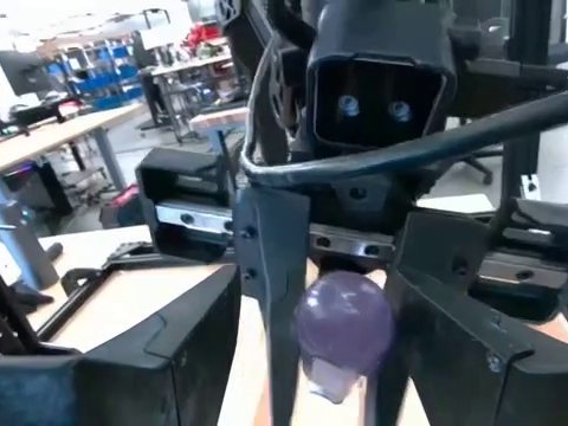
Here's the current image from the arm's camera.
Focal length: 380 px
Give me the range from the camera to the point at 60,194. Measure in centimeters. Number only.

370.3

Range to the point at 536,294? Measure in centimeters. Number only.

16.3

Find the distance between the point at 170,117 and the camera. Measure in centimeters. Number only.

529.3

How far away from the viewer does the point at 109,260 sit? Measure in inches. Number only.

30.3

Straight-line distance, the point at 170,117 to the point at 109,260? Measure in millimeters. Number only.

4890

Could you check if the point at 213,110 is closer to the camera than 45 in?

nope

